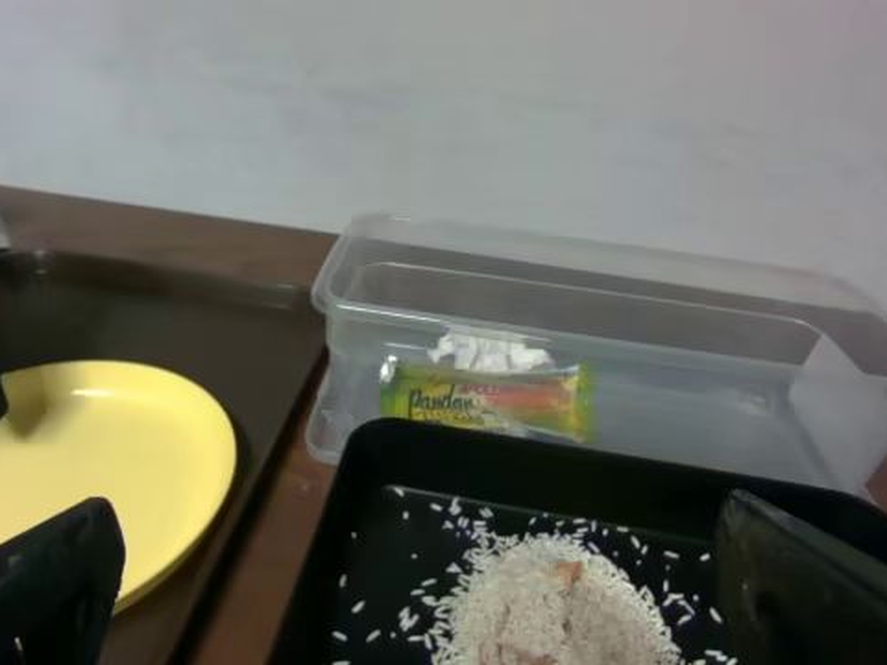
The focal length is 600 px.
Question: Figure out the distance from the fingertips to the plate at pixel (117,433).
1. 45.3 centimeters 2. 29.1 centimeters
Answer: 2

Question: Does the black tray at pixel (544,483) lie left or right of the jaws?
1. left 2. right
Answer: 2

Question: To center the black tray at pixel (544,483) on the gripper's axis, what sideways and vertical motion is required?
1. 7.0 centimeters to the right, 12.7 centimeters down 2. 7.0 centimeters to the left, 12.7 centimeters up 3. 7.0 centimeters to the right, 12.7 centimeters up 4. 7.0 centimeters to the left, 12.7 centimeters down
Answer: 1

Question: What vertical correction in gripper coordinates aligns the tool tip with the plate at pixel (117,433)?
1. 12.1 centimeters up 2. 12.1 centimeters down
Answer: 2

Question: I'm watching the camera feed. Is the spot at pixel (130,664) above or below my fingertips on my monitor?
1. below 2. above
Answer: 1

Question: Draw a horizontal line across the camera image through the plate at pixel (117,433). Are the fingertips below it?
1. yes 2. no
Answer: 1

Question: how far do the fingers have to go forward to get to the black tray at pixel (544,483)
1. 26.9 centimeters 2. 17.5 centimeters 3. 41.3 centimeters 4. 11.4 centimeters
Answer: 2

